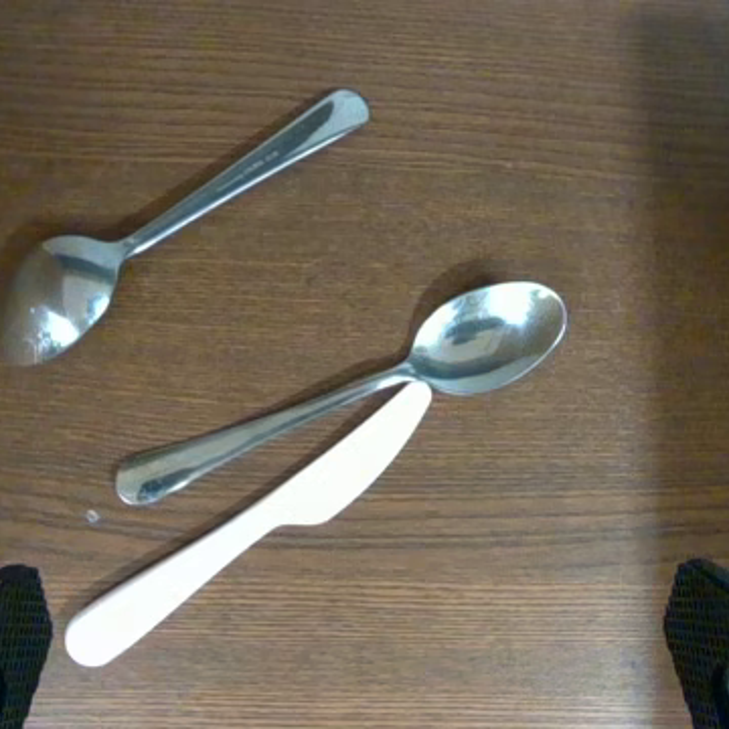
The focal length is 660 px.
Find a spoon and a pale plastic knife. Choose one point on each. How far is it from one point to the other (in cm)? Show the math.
Spoon: pixel (489, 335), depth: about 27.8 cm
Pale plastic knife: pixel (114, 620), depth: about 26.3 cm
Difference in the image plane: about 19.2 cm
Depth difference = 27.8 - 26.3 = 1.5 cm
Total distance = sqrt(difference in the image plane^2 + depth difference^2) = sqrt(19.2^2 + 1.5^2) = 19.3 cm
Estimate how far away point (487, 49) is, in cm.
29.8
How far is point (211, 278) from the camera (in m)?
0.280
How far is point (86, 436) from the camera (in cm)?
27.1
